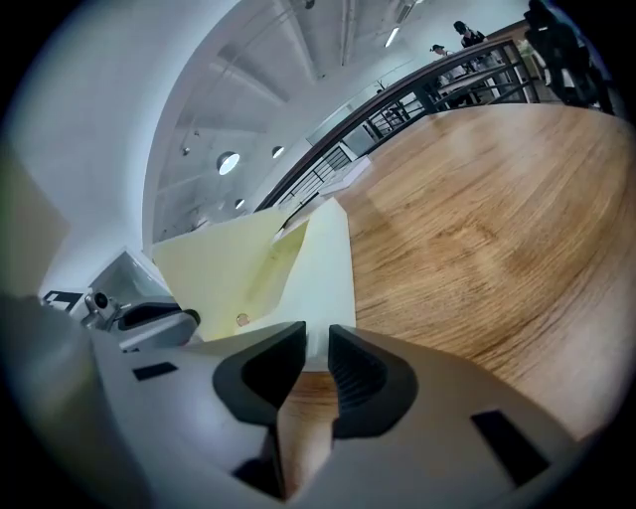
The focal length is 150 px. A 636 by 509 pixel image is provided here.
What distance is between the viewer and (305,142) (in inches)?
200.73

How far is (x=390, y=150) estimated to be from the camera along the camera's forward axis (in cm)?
48.8

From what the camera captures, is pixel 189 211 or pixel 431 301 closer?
pixel 431 301

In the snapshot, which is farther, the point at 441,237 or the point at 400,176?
the point at 400,176

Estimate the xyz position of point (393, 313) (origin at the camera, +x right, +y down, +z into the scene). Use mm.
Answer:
(69, 59, 123)

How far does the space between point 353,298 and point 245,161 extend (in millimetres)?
6907

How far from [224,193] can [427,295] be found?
7.225 meters

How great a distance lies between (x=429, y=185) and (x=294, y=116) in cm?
644.7

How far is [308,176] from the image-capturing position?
6007mm

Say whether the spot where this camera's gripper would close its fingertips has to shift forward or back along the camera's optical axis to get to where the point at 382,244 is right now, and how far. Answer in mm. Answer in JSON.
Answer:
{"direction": "forward", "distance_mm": 92}

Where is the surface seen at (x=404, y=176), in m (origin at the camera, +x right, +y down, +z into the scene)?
(0.187, -0.158, 0.277)

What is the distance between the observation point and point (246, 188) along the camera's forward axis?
596.8cm

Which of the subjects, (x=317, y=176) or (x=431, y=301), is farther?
(x=317, y=176)

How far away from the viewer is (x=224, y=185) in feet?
17.200

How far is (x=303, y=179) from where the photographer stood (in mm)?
6069

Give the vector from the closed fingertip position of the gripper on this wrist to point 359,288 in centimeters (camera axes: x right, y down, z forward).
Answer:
(5.6, -0.5, 6.8)

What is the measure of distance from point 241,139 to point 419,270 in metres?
6.136

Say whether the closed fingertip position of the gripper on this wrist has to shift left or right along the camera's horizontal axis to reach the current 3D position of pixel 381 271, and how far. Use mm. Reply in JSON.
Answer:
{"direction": "right", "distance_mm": 81}

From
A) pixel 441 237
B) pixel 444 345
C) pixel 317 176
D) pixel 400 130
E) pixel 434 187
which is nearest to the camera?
pixel 444 345

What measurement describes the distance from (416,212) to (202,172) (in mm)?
5527

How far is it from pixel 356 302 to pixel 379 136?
282.54 inches

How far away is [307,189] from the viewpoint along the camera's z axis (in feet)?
20.825

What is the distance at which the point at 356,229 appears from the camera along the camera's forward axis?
0.277m

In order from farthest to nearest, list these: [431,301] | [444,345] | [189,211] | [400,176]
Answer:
[189,211], [400,176], [431,301], [444,345]

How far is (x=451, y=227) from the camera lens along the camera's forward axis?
13.1 cm

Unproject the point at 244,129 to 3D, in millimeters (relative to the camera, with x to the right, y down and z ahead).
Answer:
(-2415, -3936, 3813)

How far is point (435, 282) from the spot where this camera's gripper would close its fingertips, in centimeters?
11.4
